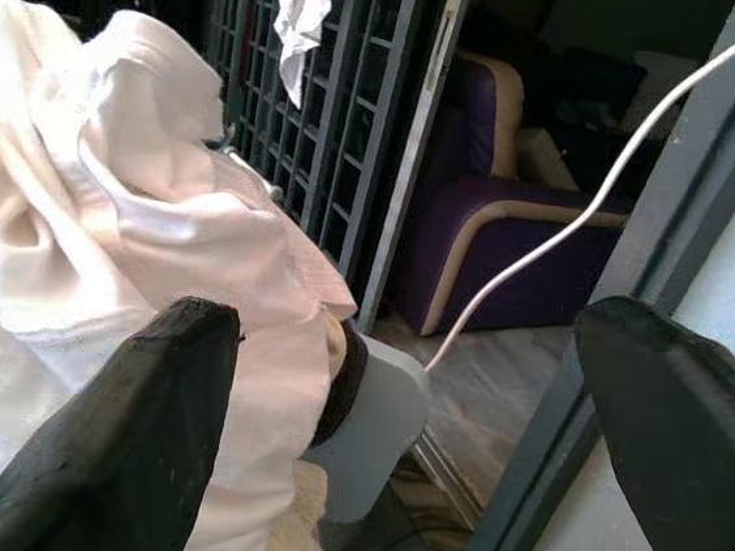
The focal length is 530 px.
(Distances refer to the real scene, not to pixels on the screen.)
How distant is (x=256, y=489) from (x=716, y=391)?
177mm

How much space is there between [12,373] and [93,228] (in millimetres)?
44

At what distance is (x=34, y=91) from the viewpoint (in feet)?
0.553

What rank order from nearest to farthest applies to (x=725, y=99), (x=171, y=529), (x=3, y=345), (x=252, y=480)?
(x=171, y=529) < (x=3, y=345) < (x=252, y=480) < (x=725, y=99)

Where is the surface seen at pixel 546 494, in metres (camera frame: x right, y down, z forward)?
(0.256, 0.312, 0.744)

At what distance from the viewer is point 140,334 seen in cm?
8.1

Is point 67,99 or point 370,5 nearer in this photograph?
point 67,99

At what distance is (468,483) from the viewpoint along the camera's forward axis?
1.024m

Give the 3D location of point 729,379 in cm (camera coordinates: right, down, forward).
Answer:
(4.6, 1.3, 6.6)

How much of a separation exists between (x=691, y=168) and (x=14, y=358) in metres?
0.563

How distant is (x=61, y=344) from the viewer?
0.438 ft

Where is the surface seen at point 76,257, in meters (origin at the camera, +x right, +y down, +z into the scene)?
(-0.077, -0.005, 0.140)

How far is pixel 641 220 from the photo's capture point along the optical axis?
0.563m

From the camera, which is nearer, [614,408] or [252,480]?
[614,408]

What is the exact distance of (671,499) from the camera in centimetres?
7.6

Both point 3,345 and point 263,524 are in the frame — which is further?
point 263,524

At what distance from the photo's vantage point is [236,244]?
0.173 meters

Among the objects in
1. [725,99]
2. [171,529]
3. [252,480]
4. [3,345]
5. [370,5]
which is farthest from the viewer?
[370,5]

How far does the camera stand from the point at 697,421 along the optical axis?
0.219 ft

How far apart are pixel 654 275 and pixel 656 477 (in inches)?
22.72

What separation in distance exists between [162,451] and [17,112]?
0.142 meters

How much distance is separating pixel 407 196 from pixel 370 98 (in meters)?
0.233

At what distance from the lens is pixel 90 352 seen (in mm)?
135
